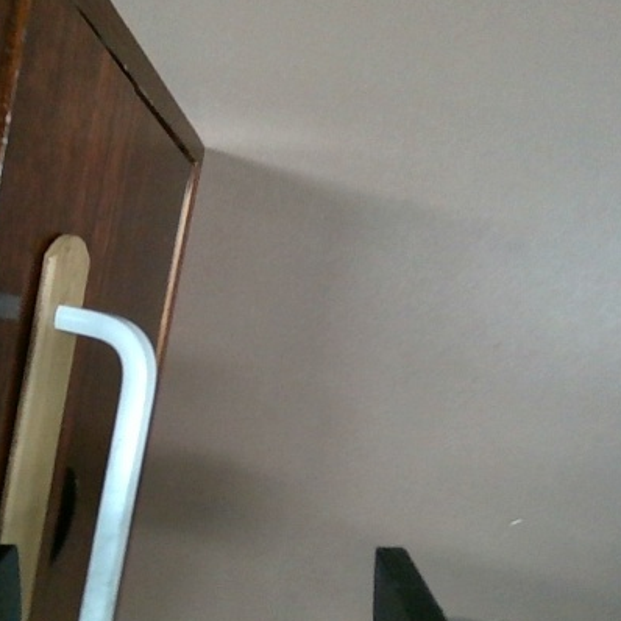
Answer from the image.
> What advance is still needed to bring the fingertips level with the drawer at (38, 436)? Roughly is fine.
2 cm
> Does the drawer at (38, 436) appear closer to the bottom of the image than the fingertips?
no
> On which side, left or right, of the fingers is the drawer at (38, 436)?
left
